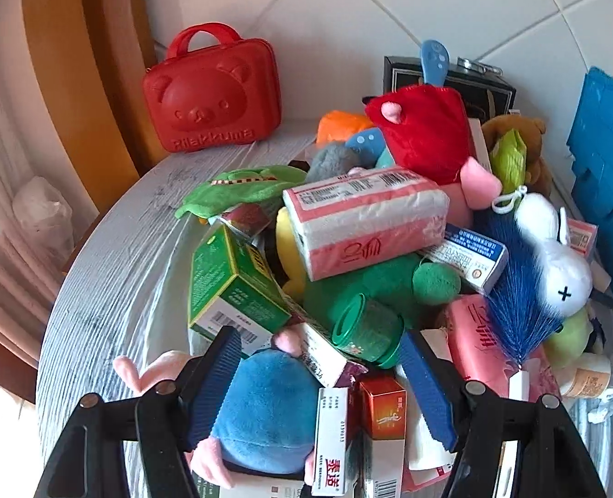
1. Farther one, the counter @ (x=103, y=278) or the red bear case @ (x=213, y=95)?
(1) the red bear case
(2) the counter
1
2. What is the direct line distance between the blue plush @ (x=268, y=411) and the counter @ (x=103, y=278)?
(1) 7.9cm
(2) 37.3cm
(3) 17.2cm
2
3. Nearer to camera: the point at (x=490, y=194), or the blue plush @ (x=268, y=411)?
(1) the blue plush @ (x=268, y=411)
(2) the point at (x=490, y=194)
1
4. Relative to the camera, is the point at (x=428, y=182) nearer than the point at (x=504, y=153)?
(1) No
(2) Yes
2
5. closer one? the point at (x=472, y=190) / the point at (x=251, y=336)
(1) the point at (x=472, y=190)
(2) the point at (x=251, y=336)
2
